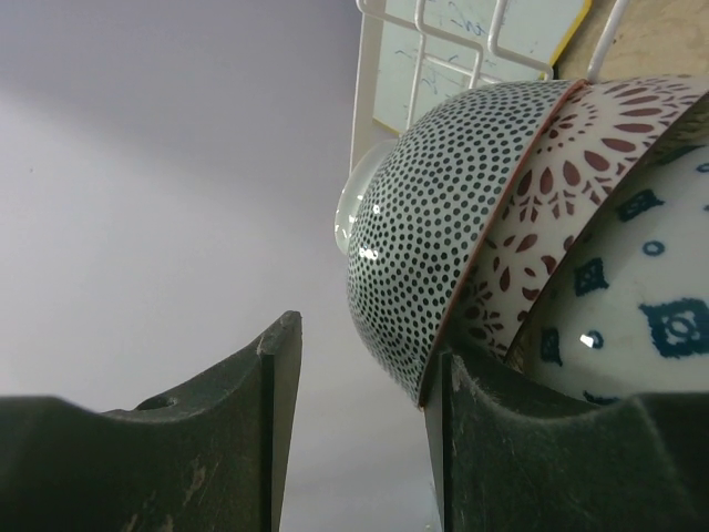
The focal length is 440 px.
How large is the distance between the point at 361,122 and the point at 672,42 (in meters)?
0.22

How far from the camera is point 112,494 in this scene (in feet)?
0.14

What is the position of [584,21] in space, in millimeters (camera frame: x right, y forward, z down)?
(202, 389, -227)

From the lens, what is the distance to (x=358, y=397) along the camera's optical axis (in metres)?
0.76

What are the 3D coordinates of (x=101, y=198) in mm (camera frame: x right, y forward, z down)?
(-408, 675, -114)

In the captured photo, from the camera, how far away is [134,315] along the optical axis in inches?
28.38

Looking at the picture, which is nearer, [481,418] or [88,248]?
[481,418]

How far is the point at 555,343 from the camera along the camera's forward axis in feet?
0.30

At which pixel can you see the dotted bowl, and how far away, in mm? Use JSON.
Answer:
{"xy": [432, 245], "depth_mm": 108}

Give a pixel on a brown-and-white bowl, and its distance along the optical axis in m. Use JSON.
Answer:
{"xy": [532, 222], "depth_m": 0.096}

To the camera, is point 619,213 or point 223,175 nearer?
point 619,213

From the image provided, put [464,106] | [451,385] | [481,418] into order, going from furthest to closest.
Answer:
[464,106] → [451,385] → [481,418]

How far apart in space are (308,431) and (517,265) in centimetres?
74.8

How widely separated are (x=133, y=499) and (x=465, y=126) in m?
0.11

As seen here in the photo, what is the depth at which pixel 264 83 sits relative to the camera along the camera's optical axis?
0.64 metres

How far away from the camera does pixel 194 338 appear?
73.2 cm

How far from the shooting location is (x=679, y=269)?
0.256 feet

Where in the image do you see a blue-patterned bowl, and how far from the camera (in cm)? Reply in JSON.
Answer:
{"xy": [632, 311], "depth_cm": 8.1}

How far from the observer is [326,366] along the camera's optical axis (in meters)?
0.75

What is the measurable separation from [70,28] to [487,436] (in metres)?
0.79
